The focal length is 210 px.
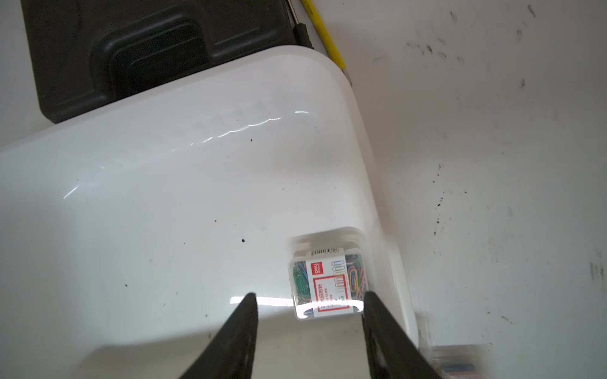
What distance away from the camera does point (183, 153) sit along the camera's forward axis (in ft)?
0.745

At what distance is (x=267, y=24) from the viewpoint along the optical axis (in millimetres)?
167

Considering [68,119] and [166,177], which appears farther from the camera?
[166,177]

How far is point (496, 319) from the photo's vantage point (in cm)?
19.6

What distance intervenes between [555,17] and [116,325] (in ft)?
1.764

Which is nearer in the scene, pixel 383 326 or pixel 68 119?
pixel 383 326

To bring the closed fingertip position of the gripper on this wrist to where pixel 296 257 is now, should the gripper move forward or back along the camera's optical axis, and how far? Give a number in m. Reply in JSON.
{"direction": "forward", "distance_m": 0.103}

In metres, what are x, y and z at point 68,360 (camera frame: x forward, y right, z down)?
(0.217, -0.245, 0.166)

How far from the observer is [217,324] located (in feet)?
0.717

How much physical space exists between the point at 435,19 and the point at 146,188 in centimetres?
34.8

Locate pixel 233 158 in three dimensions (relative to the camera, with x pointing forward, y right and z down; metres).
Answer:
(0.223, -0.077, -0.027)

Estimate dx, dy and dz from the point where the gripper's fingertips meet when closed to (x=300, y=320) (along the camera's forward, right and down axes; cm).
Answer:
(11.3, -0.7, 7.2)

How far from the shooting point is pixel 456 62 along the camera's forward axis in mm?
214

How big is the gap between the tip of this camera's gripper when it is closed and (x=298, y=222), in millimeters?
120

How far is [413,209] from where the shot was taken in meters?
0.209

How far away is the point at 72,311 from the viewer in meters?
0.234

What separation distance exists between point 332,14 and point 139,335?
382 mm

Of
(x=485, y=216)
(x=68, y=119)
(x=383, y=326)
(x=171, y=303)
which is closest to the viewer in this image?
(x=383, y=326)

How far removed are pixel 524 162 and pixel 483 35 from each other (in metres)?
0.124

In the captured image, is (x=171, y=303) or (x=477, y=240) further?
(x=171, y=303)

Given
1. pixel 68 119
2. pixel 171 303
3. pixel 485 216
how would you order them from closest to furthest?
1. pixel 68 119
2. pixel 485 216
3. pixel 171 303

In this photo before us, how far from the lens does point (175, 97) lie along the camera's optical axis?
0.557 ft

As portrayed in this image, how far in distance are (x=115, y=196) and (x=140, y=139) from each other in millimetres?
83

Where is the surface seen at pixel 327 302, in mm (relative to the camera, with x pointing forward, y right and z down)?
(186, 18, 95)

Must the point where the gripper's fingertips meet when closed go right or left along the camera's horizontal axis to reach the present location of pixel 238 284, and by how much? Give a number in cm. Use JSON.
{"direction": "left", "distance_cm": 7.1}

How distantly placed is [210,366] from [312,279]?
134 millimetres

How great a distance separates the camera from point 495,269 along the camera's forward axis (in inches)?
7.82
